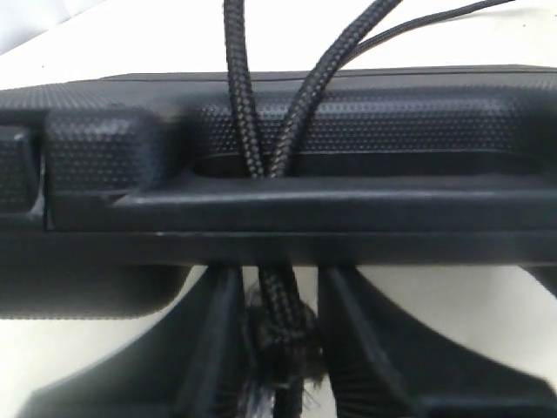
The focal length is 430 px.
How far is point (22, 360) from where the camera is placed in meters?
0.272

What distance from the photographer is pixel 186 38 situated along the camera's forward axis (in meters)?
0.378

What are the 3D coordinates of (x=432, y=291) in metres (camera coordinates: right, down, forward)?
(0.097, 0.063, 0.269)

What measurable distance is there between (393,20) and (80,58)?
10.70 inches

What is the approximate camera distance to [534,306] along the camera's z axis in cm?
26.1

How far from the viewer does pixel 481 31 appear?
35.4 cm

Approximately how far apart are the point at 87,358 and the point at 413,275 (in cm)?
21.1

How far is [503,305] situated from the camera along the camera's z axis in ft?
0.864

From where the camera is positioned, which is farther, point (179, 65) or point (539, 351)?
point (179, 65)

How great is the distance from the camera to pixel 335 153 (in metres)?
0.107

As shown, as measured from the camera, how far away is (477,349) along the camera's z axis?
0.254m

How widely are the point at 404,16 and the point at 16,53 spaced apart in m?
0.340

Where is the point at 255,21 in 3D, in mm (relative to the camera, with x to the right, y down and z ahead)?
(-19, -148, 379)

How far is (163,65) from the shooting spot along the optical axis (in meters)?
0.367

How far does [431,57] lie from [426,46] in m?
0.012

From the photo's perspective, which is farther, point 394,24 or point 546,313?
point 394,24

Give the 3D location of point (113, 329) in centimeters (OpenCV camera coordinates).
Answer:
(-10.4, 8.9, 27.6)

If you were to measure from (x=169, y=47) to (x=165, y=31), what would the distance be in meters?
0.019

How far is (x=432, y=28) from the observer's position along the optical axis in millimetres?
358

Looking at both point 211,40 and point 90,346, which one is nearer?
point 90,346

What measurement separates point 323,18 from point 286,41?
39 millimetres
